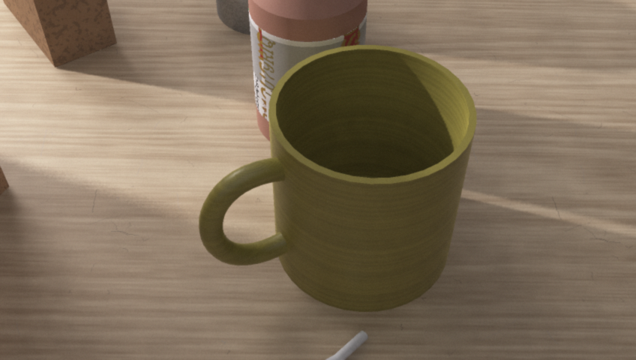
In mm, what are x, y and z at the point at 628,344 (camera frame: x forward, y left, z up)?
(326, -136, -72)

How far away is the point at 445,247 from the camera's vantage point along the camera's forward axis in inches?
13.11

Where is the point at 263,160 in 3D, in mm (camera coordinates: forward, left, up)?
(296, 22, 8)

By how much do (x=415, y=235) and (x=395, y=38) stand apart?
20.8 cm

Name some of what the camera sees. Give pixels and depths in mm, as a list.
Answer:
- mug (347,216): 289 mm

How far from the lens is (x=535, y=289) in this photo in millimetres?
345

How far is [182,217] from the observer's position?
0.374 meters

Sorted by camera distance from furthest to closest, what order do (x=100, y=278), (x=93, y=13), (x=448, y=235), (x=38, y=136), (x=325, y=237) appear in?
(x=93, y=13)
(x=38, y=136)
(x=100, y=278)
(x=448, y=235)
(x=325, y=237)

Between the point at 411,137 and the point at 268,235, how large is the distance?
85 mm

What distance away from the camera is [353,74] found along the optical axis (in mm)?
339

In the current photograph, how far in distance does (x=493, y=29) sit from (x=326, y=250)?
24.2cm

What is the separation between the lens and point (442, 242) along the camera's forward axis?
32.5cm

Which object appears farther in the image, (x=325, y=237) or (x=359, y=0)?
(x=359, y=0)

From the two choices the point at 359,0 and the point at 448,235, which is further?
the point at 359,0

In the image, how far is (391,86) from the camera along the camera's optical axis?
0.343m

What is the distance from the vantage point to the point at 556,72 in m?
0.454

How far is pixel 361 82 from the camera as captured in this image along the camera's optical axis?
1.126ft

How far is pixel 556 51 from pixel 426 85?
6.88 inches
